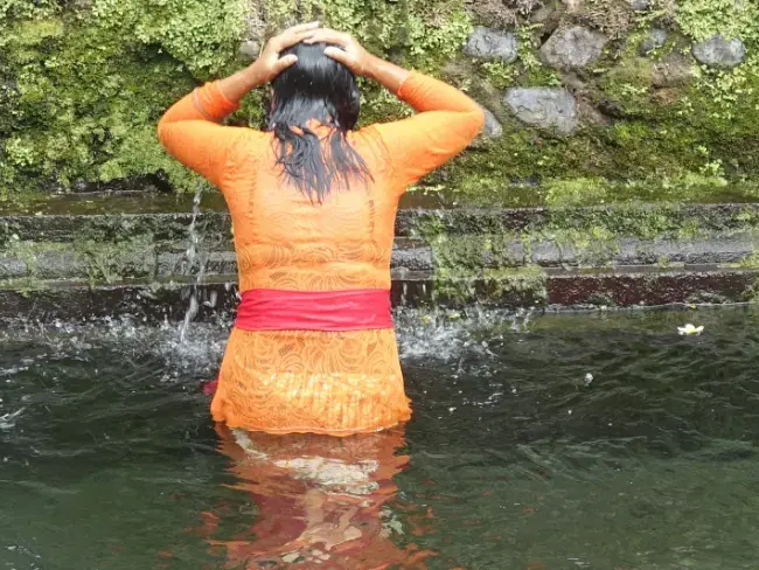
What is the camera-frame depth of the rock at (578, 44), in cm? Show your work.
Edge pixels: (541, 47), (604, 47)
Real size across the line of sight ≈ 25.9 cm
Apparent size = 604 − 541 = 63 px
Focal length ≈ 1710 px
Depth = focal length × real size / apparent size = 1710 × 25.9 / 63 = 703.0 cm
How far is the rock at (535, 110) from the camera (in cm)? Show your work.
Edge pixels: (502, 101), (576, 107)
Real size across the line of sight ≈ 30.8 cm
Apparent size = √((576 − 502)² + (107 − 101)²) = 74 px
Depth = focal length × real size / apparent size = 1710 × 30.8 / 74 = 711.7 cm
